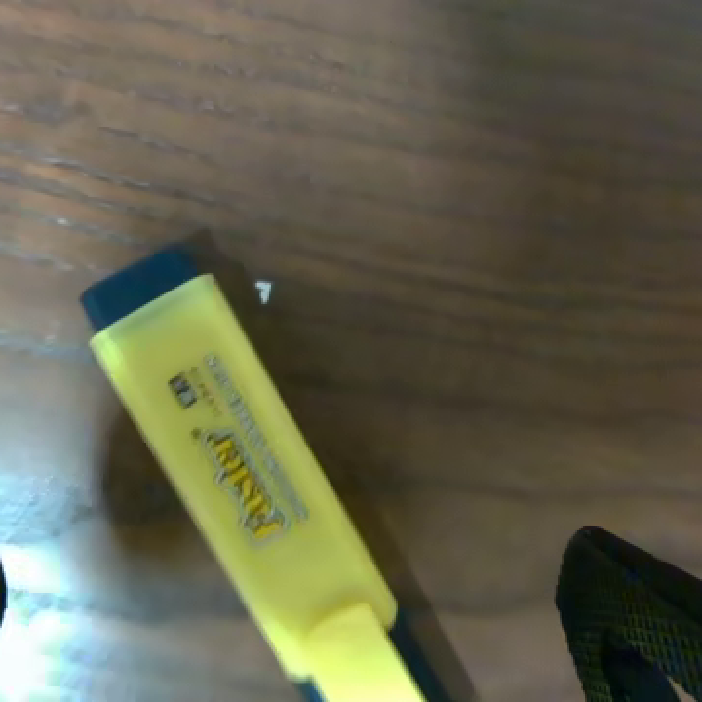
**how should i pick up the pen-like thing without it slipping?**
grip it across its narrow sides

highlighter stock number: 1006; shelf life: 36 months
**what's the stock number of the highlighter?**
the highlighter's stock number is 1006.

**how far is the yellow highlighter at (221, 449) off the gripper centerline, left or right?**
left 0.009 m

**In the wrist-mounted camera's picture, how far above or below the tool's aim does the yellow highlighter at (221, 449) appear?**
up 0.006 m

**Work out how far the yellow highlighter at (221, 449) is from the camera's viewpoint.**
0.116 m

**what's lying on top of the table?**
a yellow highlighter

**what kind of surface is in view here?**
it's a brown surface with a wood grain.

